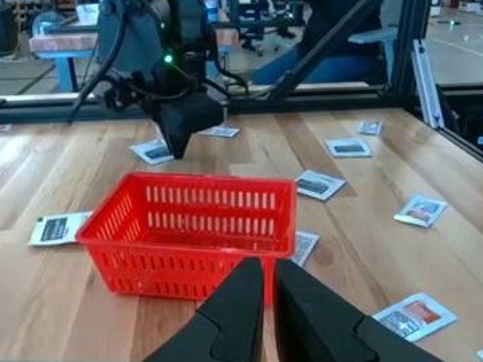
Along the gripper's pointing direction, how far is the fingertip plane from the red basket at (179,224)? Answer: 0.287 metres
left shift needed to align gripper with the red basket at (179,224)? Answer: yes
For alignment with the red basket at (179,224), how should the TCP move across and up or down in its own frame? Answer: left by 0.064 metres / down by 0.103 metres
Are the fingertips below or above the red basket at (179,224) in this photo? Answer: below
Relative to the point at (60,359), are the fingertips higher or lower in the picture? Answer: higher
